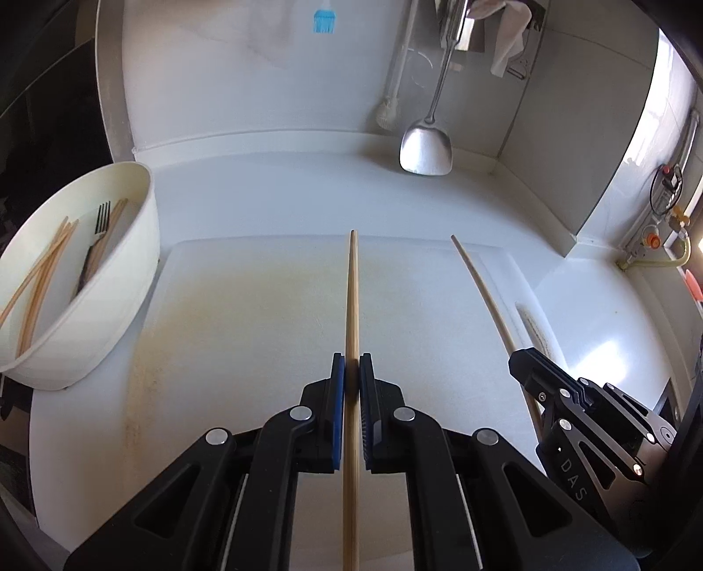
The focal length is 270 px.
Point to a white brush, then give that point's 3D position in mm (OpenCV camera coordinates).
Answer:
(389,112), at (64, -309, 381)

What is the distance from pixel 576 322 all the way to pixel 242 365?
0.386m

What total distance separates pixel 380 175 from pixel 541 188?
12.57 inches

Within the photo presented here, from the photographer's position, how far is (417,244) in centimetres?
27.9

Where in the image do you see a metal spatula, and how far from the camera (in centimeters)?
(426, 149), 37.6 centimeters

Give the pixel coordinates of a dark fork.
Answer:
(94, 245)

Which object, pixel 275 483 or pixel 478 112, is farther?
pixel 478 112

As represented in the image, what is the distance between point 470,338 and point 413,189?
255 millimetres

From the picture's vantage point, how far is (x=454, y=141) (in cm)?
45.5

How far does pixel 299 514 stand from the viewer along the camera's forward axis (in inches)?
4.66

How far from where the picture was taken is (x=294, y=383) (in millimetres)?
172

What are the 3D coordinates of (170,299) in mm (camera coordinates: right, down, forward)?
(-156, 5, 195)

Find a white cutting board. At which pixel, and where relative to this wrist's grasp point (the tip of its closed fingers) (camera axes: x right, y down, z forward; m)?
[246, 316], offset (-0.081, -0.017, 0.067)

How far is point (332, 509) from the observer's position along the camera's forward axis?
0.123 meters

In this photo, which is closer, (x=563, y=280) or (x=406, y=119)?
(x=563, y=280)

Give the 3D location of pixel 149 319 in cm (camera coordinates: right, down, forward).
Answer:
(-17.1, 2.1, 17.9)

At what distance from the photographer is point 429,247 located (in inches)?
11.00

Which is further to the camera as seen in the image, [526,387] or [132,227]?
[132,227]

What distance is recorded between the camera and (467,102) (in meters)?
0.386

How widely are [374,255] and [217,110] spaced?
1.210ft

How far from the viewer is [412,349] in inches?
7.87

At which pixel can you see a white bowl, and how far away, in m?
[131, 281], 0.162 m
